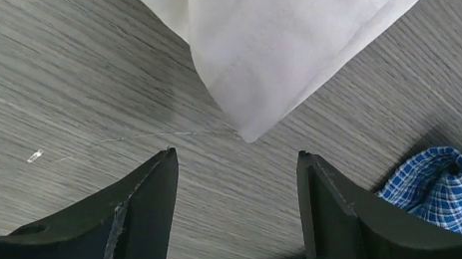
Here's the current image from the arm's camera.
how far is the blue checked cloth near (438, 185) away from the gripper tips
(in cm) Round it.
11
